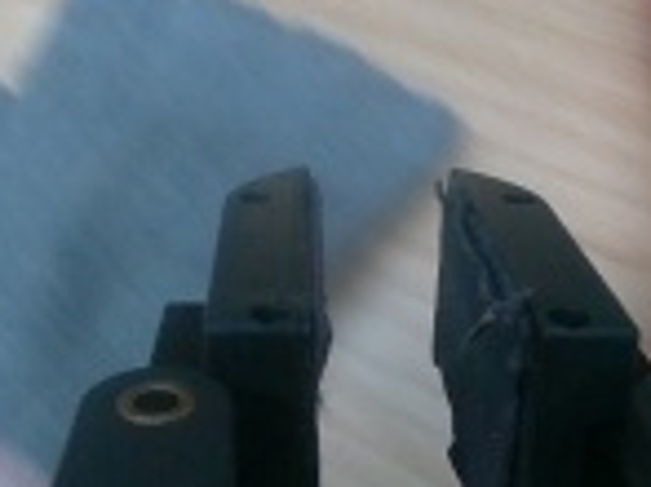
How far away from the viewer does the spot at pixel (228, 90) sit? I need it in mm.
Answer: Roughly 193 mm
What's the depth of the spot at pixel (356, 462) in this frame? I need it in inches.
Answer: Roughly 6.6 in
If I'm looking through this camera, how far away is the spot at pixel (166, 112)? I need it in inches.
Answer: Roughly 7.5 in
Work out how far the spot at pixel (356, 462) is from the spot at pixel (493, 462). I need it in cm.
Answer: Roughly 8.5 cm
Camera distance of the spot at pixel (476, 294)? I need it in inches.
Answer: Roughly 3.6 in
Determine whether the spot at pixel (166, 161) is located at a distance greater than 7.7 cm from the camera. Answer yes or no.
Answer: Yes
